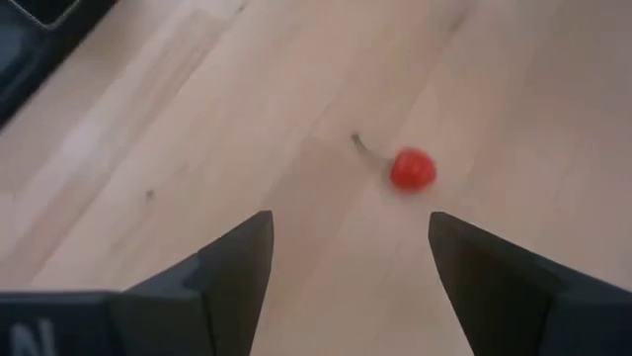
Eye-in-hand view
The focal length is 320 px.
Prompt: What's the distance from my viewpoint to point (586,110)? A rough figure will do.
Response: 20 cm

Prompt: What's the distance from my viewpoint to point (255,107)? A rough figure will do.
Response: 22 cm

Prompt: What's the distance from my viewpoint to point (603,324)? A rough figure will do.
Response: 5 cm

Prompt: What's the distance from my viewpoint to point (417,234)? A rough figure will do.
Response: 19 cm

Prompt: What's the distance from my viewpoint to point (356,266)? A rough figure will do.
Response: 19 cm

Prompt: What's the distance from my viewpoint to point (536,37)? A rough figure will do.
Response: 22 cm

